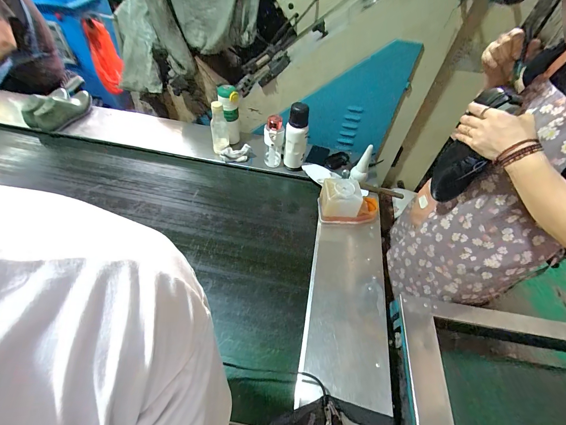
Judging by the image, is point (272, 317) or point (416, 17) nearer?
point (272, 317)

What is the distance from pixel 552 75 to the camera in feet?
1.851

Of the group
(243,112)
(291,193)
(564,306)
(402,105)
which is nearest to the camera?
(291,193)

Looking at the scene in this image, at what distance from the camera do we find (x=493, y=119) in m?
0.486

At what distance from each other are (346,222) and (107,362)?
2.713ft

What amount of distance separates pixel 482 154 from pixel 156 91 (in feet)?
4.554

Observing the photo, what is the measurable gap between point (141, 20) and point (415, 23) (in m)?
1.240

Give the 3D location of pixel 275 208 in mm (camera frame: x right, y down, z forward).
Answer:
(-25, -15, 981)

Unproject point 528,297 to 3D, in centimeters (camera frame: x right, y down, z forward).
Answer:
(168.7, 58.1, 181.9)

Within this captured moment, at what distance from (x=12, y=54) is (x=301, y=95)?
142.6 centimetres

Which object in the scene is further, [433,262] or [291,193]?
[291,193]

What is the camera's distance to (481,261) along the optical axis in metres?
0.647

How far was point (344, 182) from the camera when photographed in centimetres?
86.1

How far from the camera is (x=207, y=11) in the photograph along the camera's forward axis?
1.131m

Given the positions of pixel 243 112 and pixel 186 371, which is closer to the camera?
pixel 186 371

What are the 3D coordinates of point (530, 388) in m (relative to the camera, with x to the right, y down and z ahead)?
(0.633, 0.451, 0.679)

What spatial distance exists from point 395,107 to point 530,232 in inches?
30.03

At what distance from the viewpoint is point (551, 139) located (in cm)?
49.2

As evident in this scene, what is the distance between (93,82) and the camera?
2054 millimetres

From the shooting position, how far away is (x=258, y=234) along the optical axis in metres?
0.897

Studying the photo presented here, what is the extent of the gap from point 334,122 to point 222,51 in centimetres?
68.3

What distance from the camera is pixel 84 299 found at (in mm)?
148

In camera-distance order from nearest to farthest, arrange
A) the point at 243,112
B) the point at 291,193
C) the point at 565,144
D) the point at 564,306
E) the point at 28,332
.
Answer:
1. the point at 28,332
2. the point at 565,144
3. the point at 291,193
4. the point at 243,112
5. the point at 564,306
